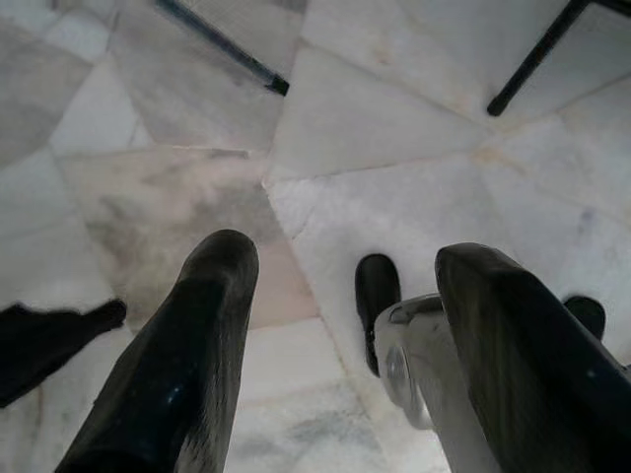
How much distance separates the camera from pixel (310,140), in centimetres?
65.0 centimetres
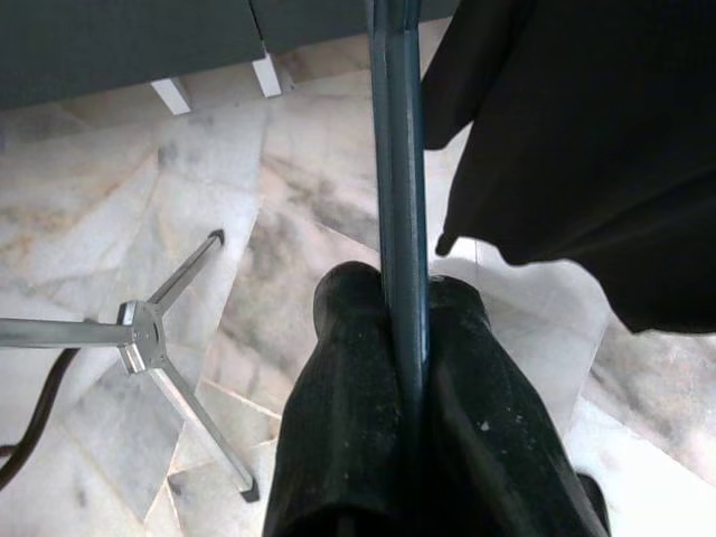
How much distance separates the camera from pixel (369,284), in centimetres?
8.2 centimetres
